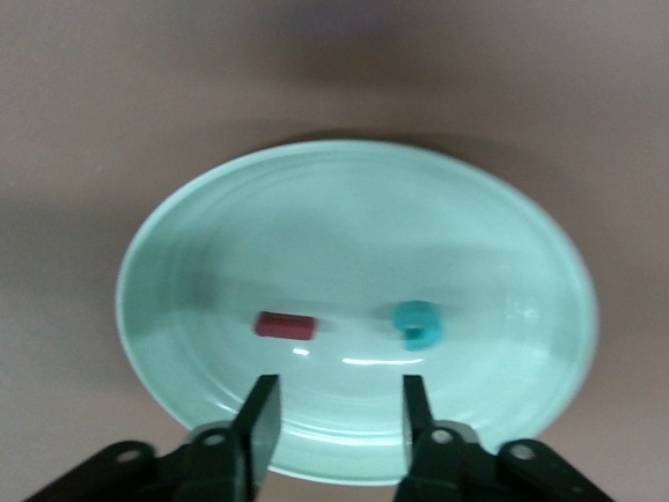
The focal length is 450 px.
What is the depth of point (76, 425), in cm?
26.8
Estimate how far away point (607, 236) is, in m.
0.185
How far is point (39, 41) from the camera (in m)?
0.152
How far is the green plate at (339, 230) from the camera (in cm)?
17.8
